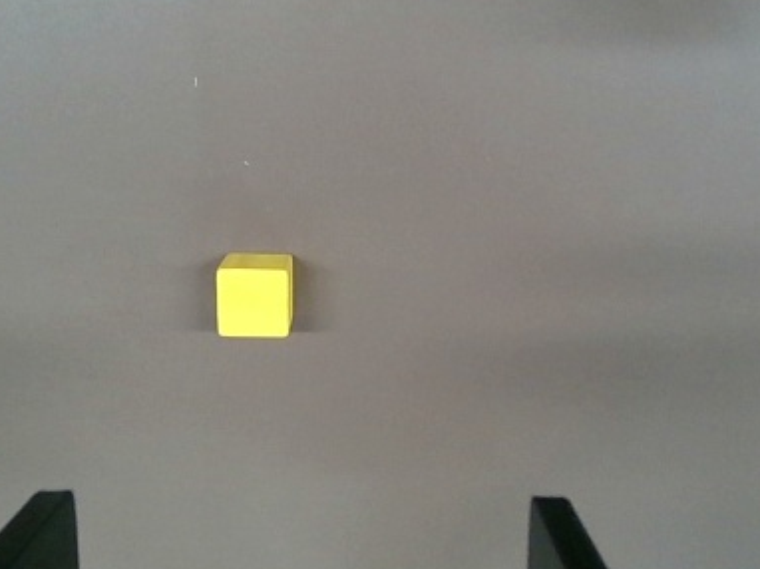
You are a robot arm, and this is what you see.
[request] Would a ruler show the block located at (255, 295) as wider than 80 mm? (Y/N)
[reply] N
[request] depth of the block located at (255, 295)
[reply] approx. 21.0 in
